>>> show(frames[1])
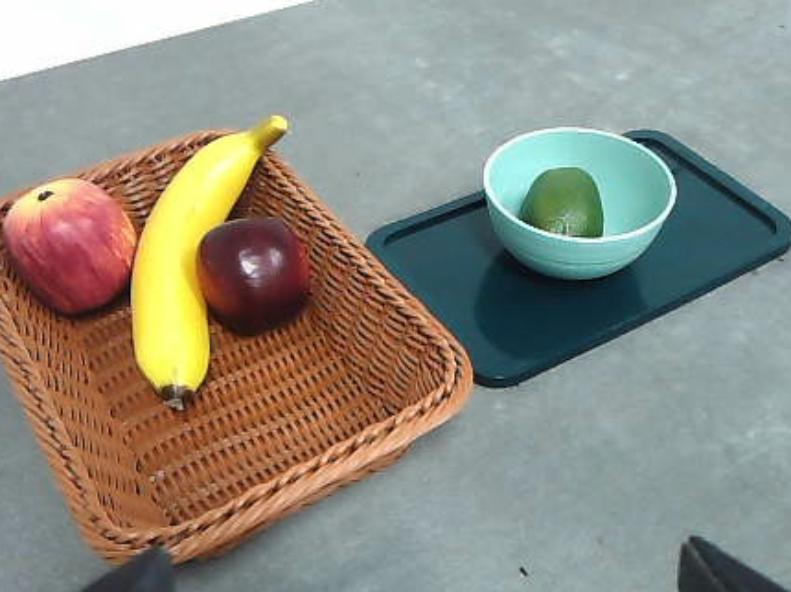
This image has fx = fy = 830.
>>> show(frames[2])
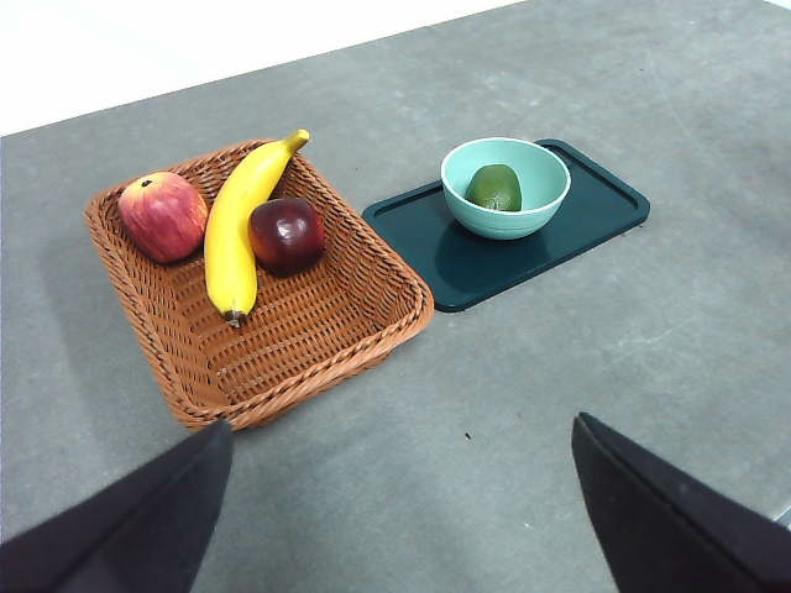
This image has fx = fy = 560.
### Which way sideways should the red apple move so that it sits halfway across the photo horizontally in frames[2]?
right

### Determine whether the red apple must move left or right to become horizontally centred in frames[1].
right

